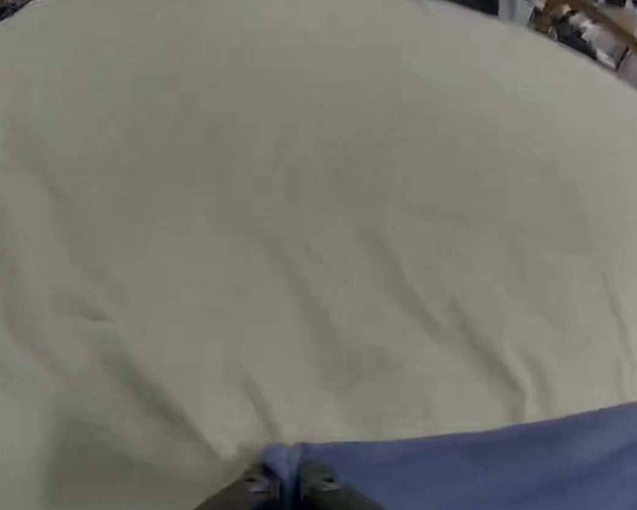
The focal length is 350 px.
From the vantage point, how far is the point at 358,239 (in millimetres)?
156

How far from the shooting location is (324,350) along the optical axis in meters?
0.123

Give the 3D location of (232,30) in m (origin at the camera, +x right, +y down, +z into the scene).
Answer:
(-0.074, -0.216, 0.284)

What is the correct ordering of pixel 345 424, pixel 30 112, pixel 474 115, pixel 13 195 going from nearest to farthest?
pixel 345 424
pixel 13 195
pixel 30 112
pixel 474 115

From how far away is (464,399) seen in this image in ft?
0.410

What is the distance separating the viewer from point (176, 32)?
273 millimetres

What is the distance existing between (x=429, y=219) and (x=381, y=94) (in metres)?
0.120

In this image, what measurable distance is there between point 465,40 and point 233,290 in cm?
46.7

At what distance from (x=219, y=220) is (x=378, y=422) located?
0.104m

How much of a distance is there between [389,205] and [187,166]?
102 millimetres

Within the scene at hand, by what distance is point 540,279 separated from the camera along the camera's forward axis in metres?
0.166

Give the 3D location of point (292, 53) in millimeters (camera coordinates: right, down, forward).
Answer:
(-18, -169, 262)

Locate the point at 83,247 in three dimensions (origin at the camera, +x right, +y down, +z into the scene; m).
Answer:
(-0.100, -0.006, 0.127)

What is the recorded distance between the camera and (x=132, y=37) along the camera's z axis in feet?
0.860

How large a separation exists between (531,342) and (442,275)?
0.055 metres

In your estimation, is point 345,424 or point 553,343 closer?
point 345,424

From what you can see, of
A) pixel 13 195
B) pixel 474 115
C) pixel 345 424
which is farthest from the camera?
pixel 474 115

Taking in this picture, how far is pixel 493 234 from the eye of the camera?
17.7cm

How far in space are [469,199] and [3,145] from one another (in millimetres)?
287

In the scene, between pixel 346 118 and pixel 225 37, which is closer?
pixel 346 118

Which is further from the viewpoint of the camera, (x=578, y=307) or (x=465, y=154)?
(x=465, y=154)

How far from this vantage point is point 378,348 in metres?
0.128

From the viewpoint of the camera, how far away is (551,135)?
273mm
